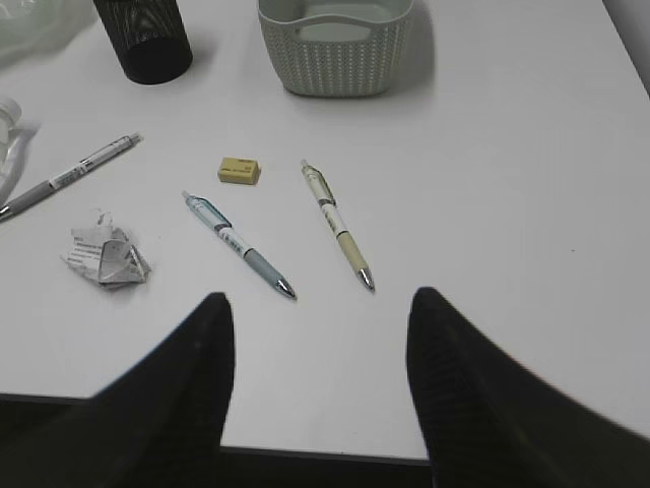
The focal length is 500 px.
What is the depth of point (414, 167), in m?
0.451
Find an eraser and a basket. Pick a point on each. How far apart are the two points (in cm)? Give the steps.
Eraser: at (239, 169), depth ≈ 44.5 cm
Basket: at (334, 46), depth ≈ 45.0 cm
Offset in the image plane ≈ 14.0 cm
Depth offset = 45.0 - 44.5 = 0.5 cm
Straight-line distance = √(offset in the image plane² + depth offset²) = √(14.0² + 0.5²) = 14.0 cm
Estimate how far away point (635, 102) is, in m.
0.489
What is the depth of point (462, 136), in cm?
47.2
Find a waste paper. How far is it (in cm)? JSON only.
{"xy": [105, 257], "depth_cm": 37.3}
